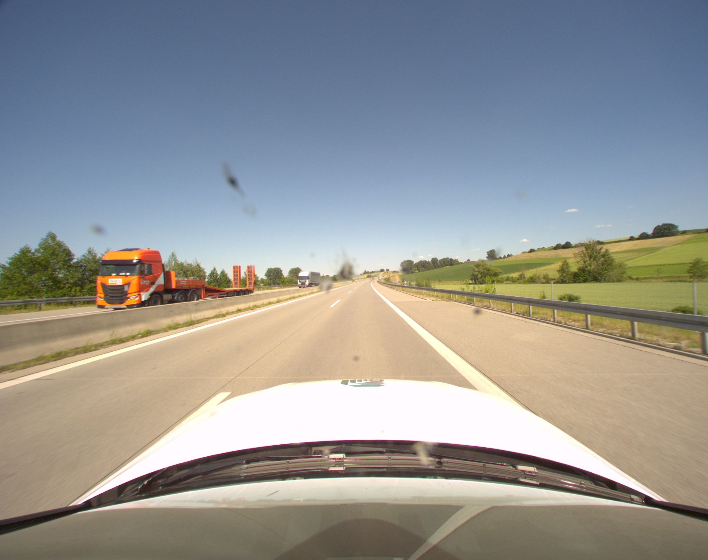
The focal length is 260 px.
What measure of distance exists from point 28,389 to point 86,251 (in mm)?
29045

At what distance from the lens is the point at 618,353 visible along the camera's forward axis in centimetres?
528

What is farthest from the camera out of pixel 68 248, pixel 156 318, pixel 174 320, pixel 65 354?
pixel 68 248

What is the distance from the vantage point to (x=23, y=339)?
17.3 ft

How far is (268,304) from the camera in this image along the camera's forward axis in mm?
17778

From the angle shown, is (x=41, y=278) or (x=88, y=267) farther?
(x=88, y=267)

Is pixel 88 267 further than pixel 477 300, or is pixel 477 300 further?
pixel 88 267

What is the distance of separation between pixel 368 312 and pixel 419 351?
23.2 feet

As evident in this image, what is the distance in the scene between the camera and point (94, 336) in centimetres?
658

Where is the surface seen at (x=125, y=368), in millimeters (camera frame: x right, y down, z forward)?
(-4267, 1616, 4840)

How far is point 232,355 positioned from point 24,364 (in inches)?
146

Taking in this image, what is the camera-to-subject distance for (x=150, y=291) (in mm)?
16830

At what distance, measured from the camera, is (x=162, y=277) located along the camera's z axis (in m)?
17.3

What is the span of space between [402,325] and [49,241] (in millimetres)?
29864

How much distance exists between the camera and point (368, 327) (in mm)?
8761

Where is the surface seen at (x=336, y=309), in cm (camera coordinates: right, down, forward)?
(-121, 166, 1434)

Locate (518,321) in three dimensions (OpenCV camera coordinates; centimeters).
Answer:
(571, 151, 946)

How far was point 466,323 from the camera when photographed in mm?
9157

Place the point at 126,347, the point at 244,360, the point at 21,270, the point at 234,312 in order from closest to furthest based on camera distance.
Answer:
the point at 244,360 < the point at 126,347 < the point at 234,312 < the point at 21,270

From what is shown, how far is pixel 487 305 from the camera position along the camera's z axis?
14091 millimetres

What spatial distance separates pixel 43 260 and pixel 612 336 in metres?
34.4

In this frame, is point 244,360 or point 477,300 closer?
point 244,360

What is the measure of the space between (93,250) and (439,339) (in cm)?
3247
